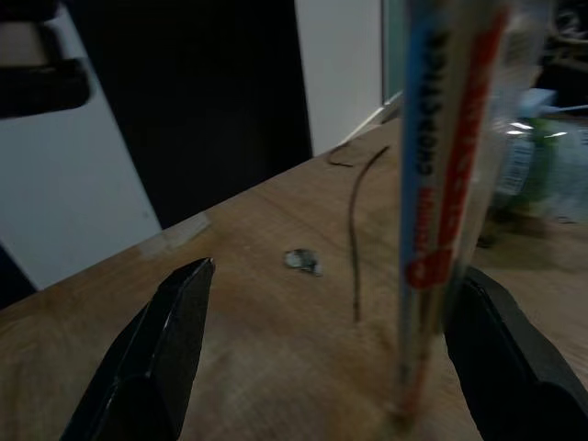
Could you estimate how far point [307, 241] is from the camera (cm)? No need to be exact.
25 centimeters.
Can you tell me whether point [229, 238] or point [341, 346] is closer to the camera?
Point [341, 346].
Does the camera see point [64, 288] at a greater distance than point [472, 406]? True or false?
True.
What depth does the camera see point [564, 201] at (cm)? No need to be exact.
20 centimeters.
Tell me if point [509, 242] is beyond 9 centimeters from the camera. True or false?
True.
